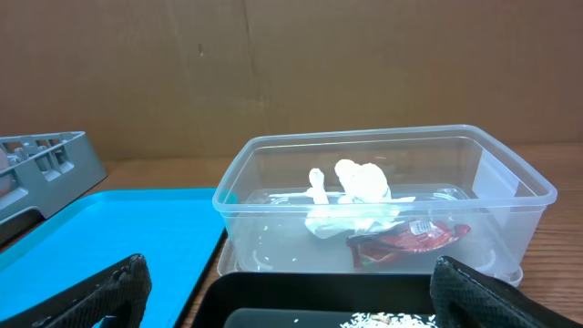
How big is the red wrapper at pixel (x=420, y=236) along its longest side in centimeters?
Around 10.6 cm, longest side.
what depth is the red wrapper at pixel (x=420, y=236) at
Give it in centimeters.
The depth is 27.7 cm.
